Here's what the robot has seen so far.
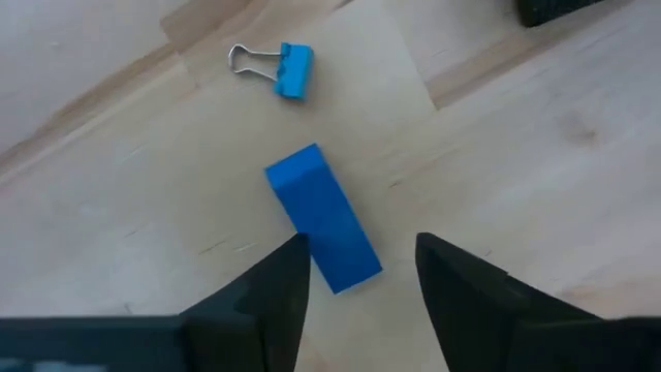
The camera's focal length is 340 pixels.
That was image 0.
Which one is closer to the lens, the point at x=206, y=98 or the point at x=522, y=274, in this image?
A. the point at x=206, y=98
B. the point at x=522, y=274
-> A
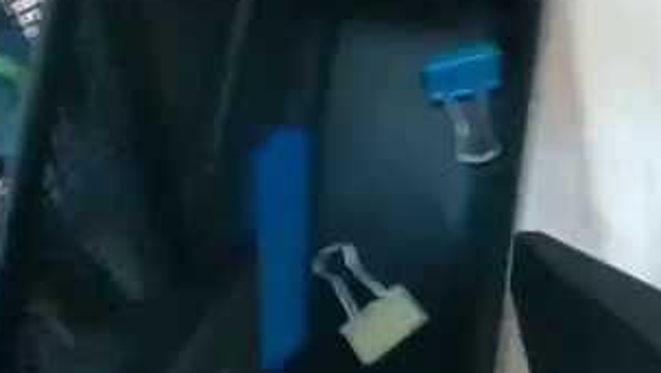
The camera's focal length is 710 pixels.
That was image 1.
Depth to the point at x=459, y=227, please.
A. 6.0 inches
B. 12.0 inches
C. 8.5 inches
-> A
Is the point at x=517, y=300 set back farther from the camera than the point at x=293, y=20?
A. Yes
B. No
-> B
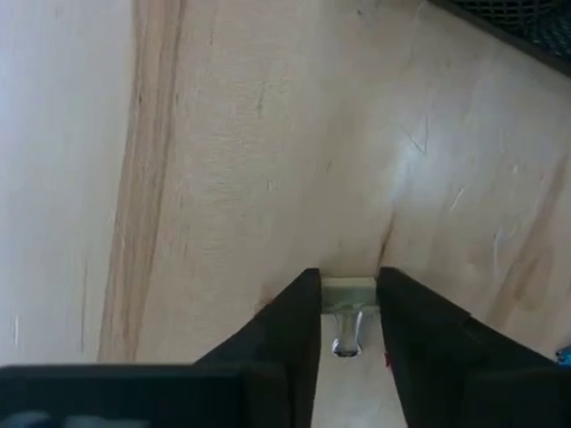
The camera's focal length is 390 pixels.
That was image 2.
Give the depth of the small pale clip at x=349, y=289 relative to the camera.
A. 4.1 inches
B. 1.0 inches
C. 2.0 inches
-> A
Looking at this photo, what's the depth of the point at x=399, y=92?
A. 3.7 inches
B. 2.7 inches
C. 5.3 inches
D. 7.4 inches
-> A
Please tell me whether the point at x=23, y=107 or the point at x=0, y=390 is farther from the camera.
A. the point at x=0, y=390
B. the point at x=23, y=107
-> B
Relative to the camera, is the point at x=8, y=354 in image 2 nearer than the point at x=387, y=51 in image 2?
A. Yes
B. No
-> B
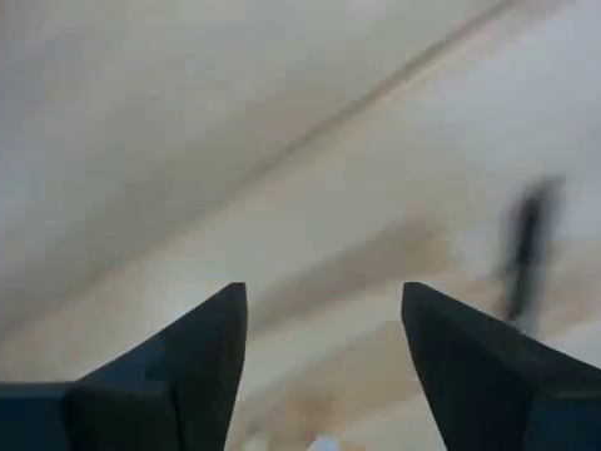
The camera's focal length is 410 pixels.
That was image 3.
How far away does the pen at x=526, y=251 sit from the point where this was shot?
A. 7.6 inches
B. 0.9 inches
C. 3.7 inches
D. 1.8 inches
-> A
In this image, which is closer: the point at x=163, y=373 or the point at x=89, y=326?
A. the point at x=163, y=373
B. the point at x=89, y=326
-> A
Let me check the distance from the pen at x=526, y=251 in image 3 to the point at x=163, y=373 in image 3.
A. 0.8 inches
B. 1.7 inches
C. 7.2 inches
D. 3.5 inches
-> C
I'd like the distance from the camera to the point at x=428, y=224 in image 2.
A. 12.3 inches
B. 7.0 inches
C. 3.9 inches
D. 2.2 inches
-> C
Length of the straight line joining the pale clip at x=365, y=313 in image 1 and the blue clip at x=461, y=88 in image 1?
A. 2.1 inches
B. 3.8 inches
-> A
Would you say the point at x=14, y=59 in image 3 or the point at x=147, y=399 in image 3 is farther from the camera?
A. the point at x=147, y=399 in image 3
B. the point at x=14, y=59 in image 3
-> B
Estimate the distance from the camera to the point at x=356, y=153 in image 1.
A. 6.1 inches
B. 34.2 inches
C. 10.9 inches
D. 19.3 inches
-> A
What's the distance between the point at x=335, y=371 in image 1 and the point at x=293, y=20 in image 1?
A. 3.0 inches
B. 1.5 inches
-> A
